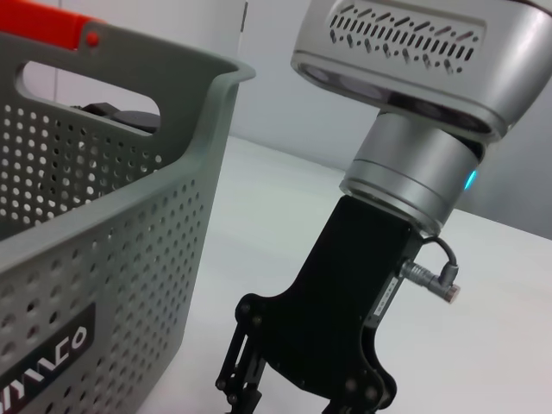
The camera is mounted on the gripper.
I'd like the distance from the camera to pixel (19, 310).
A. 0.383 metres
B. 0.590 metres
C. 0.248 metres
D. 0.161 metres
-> D
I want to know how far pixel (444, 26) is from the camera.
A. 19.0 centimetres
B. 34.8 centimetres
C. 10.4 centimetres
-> A
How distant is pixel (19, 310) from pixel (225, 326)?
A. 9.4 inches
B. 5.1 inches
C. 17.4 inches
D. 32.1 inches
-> A
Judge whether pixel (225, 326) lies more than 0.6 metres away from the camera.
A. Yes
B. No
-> B
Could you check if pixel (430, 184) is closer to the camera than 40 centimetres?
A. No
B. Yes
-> B
